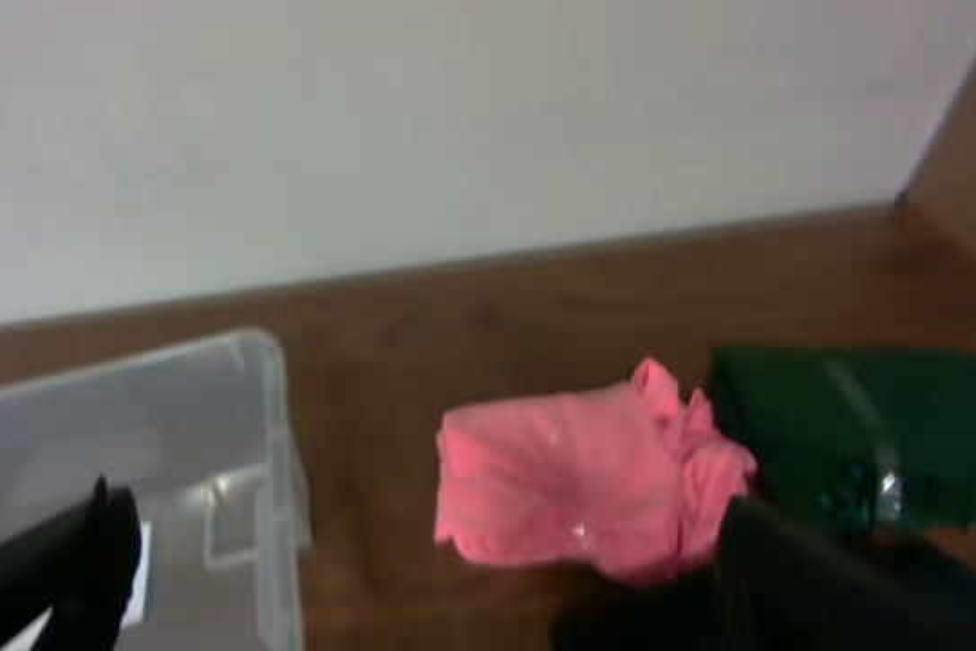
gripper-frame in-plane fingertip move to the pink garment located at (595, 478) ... right 10.9 centimeters, down 18.1 centimeters
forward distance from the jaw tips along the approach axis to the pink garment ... 23.6 centimeters
